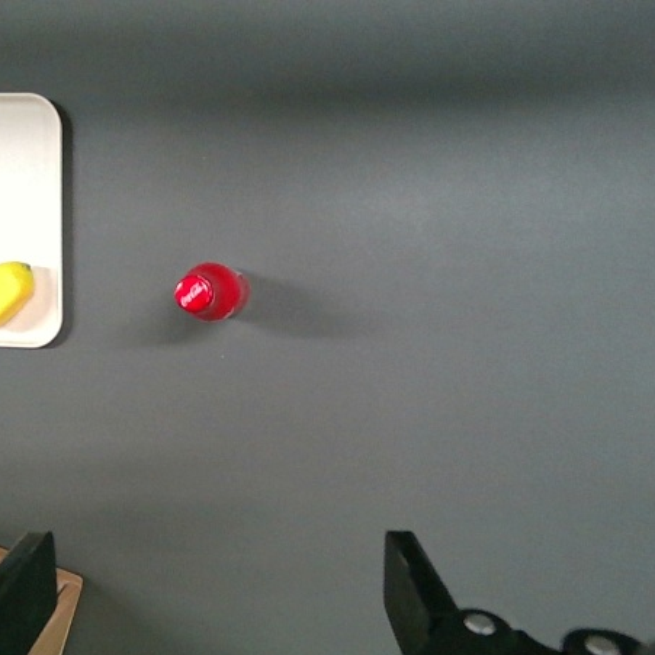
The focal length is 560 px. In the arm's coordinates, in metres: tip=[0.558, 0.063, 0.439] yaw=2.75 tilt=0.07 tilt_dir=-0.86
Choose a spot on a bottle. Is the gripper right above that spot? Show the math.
Bottle: pixel (211, 291)
Spot straight below the gripper: (269, 358)
Error right in the image ≈ -0.039 m
Error up in the image ≈ 0.071 m
Image right, in the arm's axes = (cos(yaw), sin(yaw)) = (cos(2.75), sin(2.75)) = (-0.924, 0.382)
Image up, in the arm's axes = (-sin(yaw), cos(yaw)) = (-0.382, -0.924)
Move = error right × image right + error up × image up = -0.039 × (-0.924, 0.382) + 0.071 × (-0.382, -0.924) = (0.009, -0.081) m
New position = tip + move = (0.558, 0.063) + (0.009, -0.081) = (0.567, -0.018) m
Distance to move = √(0.009² + (-0.081)²) = 0.081 m
Lined up (within 0.02 m)? 0.081 ≥ 0.02, so no
